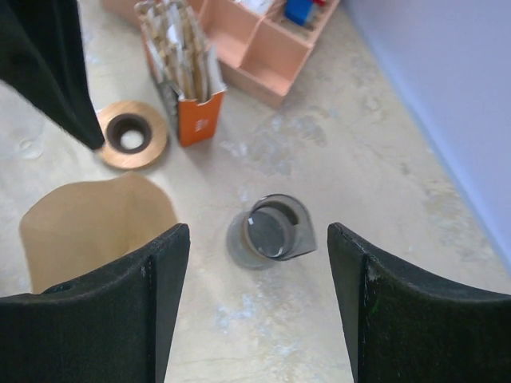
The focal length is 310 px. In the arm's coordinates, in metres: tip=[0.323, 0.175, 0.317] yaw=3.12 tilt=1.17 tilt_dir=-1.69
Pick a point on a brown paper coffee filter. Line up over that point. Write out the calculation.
Brown paper coffee filter: at (84, 225)
Spot straight below the gripper: (212, 263)
Error right in the picture ≈ -0.112 m
Error up in the picture ≈ 0.018 m
Picture right, in the arm's axes = (cos(yaw), sin(yaw)) = (cos(3.12), sin(3.12)) = (-1.000, 0.022)
Picture up, in the arm's axes = (-sin(yaw), cos(yaw)) = (-0.022, -1.000)
Move = error right × picture right + error up × picture up = -0.112 × (-1.000, 0.022) + 0.018 × (-0.022, -1.000) = (0.112, -0.020) m
New position = tip + move = (0.323, 0.175) + (0.112, -0.020) = (0.435, 0.155) m
Distance to move = √(0.112² + (-0.020)²) = 0.114 m
Already lined up (within 0.02 m)? 0.114 ≥ 0.02, so no
